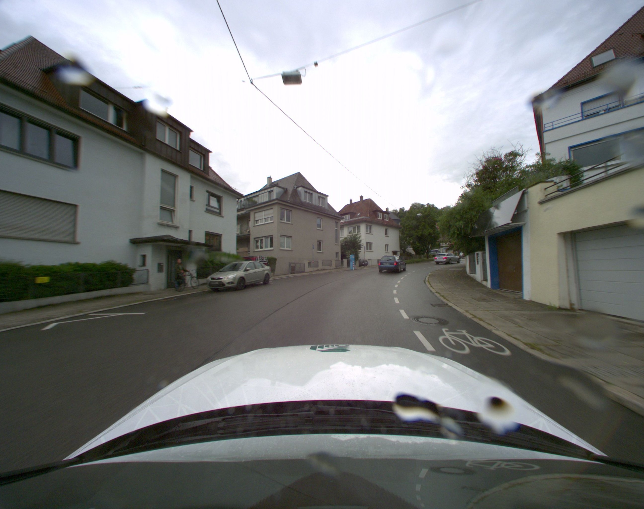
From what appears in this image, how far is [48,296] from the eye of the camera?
8.94m

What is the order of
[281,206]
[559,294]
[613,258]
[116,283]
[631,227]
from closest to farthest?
[631,227] < [613,258] < [559,294] < [116,283] < [281,206]

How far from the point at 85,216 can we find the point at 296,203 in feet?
62.7

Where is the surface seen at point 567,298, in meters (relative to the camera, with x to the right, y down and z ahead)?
(6.38, 1.20, 6.37)

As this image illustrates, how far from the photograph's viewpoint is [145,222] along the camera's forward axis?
1282cm

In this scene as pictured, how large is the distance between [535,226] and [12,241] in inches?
690

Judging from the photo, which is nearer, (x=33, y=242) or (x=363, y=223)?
(x=33, y=242)

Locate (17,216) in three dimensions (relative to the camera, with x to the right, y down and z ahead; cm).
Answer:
(-1121, -131, 875)

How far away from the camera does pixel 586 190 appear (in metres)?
5.65

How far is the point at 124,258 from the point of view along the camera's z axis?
39.6ft

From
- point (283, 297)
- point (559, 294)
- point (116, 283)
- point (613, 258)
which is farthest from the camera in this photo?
point (116, 283)

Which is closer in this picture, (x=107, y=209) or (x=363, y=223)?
(x=107, y=209)

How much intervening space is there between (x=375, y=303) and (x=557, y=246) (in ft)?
16.8

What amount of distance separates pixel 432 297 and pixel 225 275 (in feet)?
30.5

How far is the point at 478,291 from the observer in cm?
951

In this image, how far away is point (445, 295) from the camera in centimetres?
894

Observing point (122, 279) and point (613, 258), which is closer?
point (613, 258)

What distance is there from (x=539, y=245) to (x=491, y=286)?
147 inches

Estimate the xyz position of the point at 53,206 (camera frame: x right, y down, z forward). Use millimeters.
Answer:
(-11035, -1856, 9738)

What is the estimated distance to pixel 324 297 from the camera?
340 inches

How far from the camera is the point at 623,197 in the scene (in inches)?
191

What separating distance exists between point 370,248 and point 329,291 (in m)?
39.4

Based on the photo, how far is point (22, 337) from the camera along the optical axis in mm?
5138
